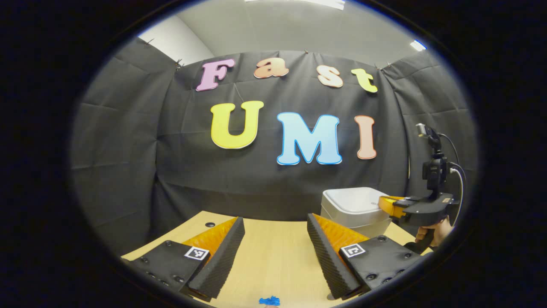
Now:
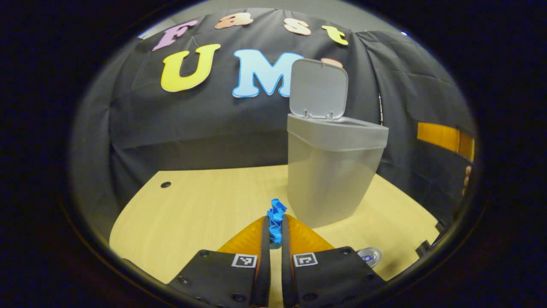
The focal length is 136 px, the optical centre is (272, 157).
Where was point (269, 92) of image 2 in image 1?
[308, 160]
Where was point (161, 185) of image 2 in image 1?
[206, 224]
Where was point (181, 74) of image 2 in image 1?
[230, 131]
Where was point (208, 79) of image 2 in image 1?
[254, 141]
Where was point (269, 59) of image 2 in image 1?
[308, 124]
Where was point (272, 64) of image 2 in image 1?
[310, 130]
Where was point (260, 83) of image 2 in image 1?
[301, 152]
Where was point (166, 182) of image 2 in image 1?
[210, 222]
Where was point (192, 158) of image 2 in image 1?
[236, 208]
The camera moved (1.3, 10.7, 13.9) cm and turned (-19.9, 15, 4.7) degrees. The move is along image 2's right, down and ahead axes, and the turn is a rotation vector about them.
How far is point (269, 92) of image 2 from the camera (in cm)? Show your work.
Same point in image 1: (308, 160)
Lens distortion: too large to triangulate
Depth ≈ 61.8 cm
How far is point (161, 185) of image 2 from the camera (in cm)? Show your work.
Same point in image 1: (206, 224)
Lens distortion: too large to triangulate
Depth ≈ 49.8 cm
